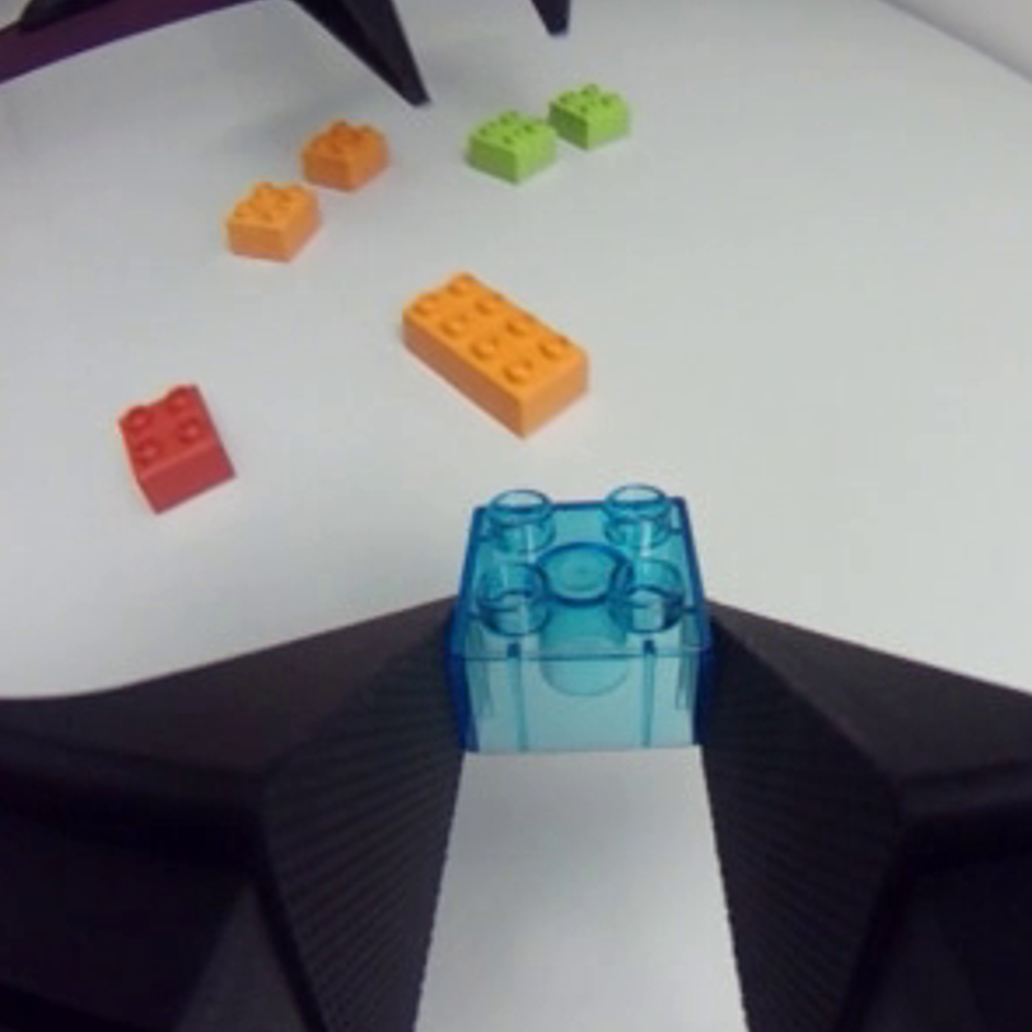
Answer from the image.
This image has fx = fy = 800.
1. What is the depth value of the small green brick seen at column 512, row 145 (centimetres)? Answer in a sentence.
I'd say 36.6 cm.
2. Measure the width of the translucent blue brick seen at column 582, row 620 from the image. [centimetres] Answer in a sentence.
It measures about 3.2 cm.
3. Give me the range from the camera to the translucent blue brick seen at column 582, row 620. [centimetres] Answer in a sentence.
It's roughly 9.4 cm from the lens.
